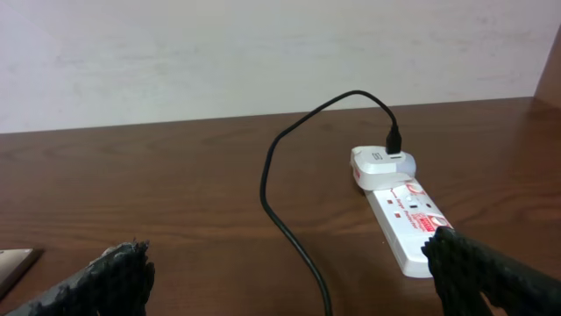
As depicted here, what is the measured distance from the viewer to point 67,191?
0.424m

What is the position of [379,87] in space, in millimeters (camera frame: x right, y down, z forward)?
(212, -144, 591)

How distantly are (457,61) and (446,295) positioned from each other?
621 mm

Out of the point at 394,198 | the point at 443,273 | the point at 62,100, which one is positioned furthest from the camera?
the point at 62,100

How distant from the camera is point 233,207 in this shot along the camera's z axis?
370 millimetres

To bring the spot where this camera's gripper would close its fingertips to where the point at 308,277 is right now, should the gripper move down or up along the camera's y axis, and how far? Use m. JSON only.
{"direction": "down", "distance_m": 0.082}

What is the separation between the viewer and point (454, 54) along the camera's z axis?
0.561 meters

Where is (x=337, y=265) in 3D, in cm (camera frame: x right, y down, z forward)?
(6.0, 10.9, 28.4)

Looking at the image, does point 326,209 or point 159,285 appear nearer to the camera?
point 159,285

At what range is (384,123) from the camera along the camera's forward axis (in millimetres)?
549

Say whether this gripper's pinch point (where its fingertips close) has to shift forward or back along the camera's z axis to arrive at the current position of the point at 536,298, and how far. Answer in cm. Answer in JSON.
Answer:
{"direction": "back", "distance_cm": 3.8}

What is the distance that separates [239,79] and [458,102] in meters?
0.472

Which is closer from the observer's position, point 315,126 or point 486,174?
point 486,174

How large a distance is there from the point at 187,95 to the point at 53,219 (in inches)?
12.80

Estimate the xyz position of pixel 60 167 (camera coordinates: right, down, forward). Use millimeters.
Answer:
(-377, 18, 488)

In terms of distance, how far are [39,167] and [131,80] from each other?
227mm

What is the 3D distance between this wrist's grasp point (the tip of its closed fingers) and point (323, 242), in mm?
229

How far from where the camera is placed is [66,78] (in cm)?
57.2

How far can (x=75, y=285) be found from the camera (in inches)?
2.59

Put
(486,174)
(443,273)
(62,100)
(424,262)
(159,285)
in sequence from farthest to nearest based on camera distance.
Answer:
(62,100) → (486,174) → (159,285) → (424,262) → (443,273)

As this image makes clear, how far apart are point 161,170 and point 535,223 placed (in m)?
0.496

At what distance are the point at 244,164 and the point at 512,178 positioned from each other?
37.8cm

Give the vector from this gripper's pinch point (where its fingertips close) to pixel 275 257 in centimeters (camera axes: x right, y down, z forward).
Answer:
(-0.2, 7.1, 20.2)

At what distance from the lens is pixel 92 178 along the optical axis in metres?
0.451

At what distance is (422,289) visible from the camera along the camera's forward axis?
25.6 cm

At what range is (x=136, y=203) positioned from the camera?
0.390 metres

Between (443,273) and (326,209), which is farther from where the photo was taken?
(326,209)
